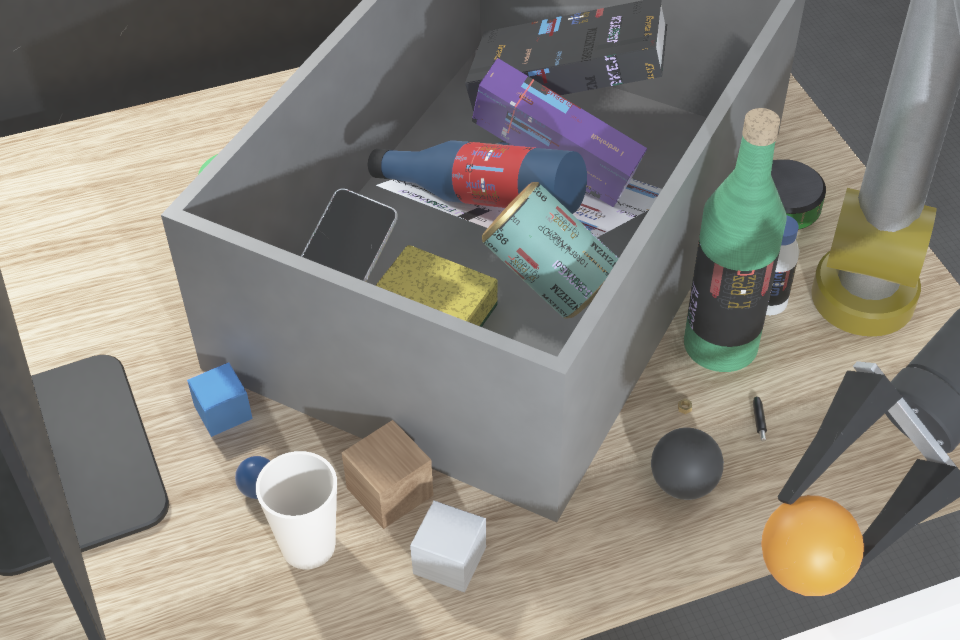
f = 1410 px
The estimated depth of the can located at x=550, y=250 from the camera is 4.1 feet.
The range from the camera to the bottle located at x=737, y=255 is 4.2 feet.
Comparing how far the spot at x=589, y=26 and the spot at x=89, y=536 are from the camera, the nearer is the spot at x=89, y=536.
Along the camera's viewing axis, the plug located at x=759, y=418 is 4.5 feet out.
The actual distance between the spot at x=89, y=536 and the bottle located at x=737, y=255 is close to 2.1 feet.
